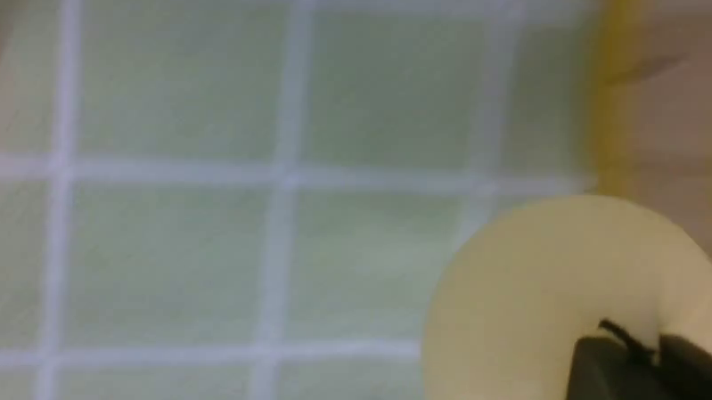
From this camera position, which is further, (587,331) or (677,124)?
(677,124)

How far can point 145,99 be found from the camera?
170 mm

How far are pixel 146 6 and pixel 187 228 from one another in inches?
1.90

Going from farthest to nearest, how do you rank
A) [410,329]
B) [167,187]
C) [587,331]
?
[410,329]
[167,187]
[587,331]

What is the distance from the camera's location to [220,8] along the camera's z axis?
0.170 m

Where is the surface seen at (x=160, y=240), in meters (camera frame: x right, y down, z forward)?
(-0.043, 0.009, 0.176)

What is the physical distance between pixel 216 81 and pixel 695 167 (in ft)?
0.349

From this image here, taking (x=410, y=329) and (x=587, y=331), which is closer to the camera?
(x=587, y=331)

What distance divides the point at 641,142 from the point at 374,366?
8.1 cm

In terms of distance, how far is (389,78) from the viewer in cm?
18.3

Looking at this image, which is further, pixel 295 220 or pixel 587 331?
pixel 295 220

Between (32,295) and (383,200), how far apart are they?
8.1 cm

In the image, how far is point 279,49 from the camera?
175mm

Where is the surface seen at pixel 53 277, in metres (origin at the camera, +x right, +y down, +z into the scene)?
(-0.065, 0.017, 0.171)

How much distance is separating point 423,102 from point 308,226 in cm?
3.9

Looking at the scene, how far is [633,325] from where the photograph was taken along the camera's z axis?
11.0 centimetres

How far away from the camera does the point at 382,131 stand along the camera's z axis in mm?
185

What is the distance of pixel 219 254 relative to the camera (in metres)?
0.180

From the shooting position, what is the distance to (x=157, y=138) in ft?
0.563

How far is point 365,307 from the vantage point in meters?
0.191

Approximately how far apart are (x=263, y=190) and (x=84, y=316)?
0.048 m

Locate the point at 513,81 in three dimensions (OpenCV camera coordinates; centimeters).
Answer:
(3.7, -2.8, 19.1)

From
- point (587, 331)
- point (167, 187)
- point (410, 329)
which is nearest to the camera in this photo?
point (587, 331)
